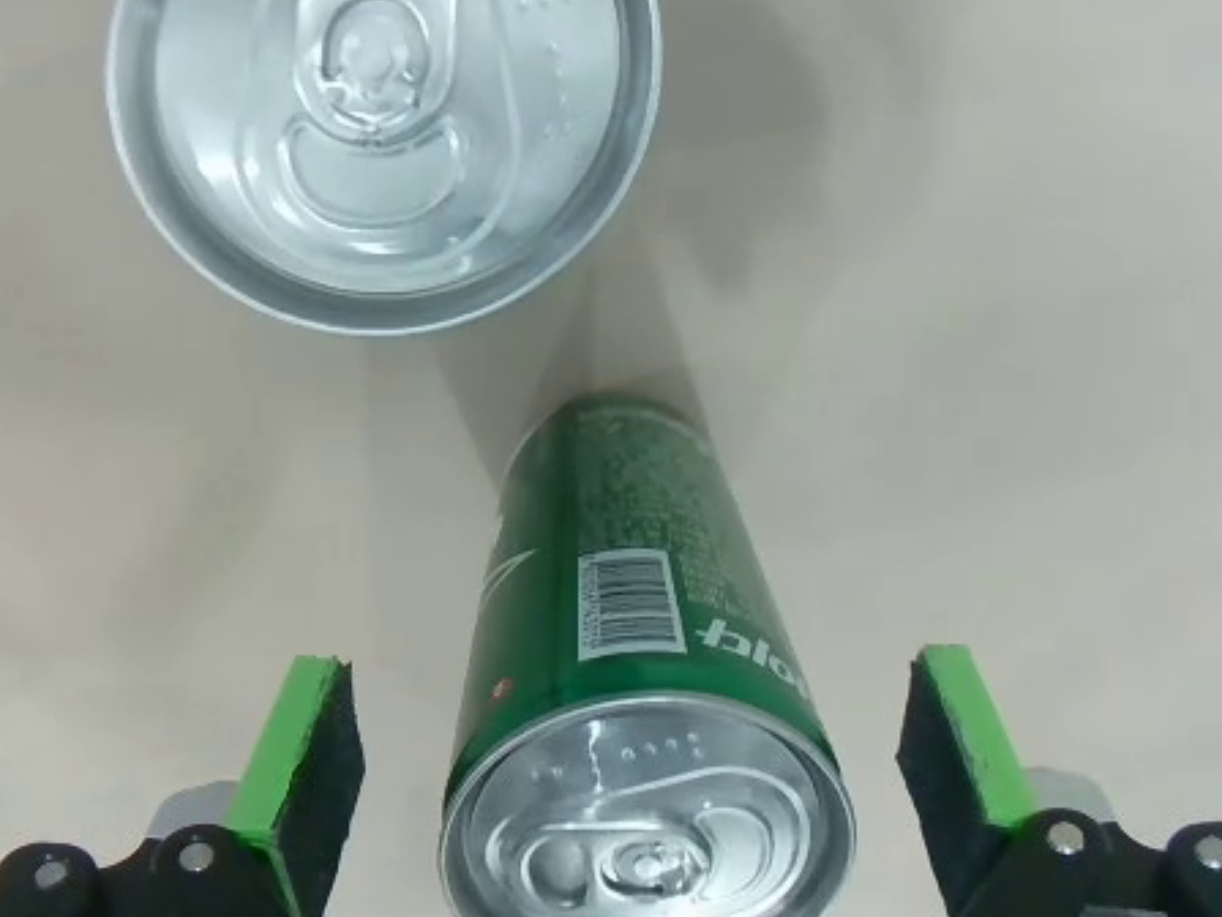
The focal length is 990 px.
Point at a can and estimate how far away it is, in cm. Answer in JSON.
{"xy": [647, 831], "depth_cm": 11.2}
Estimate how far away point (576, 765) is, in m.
0.110
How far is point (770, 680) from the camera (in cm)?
11.3
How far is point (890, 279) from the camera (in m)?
0.222
